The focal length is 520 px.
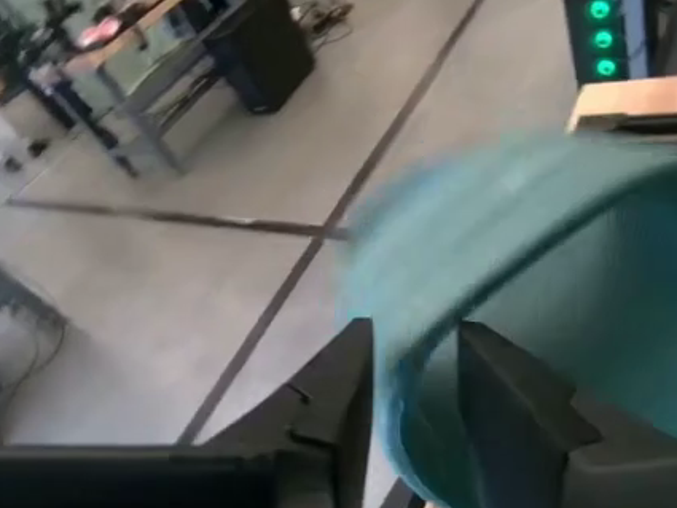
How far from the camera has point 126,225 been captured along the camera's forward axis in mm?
3402

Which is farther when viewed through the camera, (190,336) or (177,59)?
(177,59)

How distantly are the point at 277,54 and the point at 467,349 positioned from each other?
3789mm

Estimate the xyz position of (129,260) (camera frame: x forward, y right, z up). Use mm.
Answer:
(3057, -1192, -37)

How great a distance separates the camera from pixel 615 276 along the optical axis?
0.136 meters

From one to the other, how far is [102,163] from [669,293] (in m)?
4.785

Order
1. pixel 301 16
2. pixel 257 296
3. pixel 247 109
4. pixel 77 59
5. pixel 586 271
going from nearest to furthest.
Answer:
1. pixel 586 271
2. pixel 257 296
3. pixel 77 59
4. pixel 247 109
5. pixel 301 16

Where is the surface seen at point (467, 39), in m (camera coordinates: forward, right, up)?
(3.170, 0.811, 1.345)

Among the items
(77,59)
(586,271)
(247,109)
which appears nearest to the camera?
(586,271)

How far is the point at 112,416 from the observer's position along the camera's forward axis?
219.3cm

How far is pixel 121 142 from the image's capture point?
3784mm

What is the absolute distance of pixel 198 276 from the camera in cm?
264.3

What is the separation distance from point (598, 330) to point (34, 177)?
5.677 meters

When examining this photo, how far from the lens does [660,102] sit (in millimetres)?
674

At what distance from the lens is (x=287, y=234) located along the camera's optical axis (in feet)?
8.345

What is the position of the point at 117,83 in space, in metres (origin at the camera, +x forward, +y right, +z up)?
(3.298, -1.364, 1.057)

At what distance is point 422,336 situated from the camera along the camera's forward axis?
3.80 inches

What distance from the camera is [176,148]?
12.890ft

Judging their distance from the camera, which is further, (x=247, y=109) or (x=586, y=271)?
(x=247, y=109)

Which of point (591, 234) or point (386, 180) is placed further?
point (386, 180)

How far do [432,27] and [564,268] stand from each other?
12.299 ft

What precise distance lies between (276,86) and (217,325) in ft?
6.431

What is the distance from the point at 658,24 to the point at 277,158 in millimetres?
2078
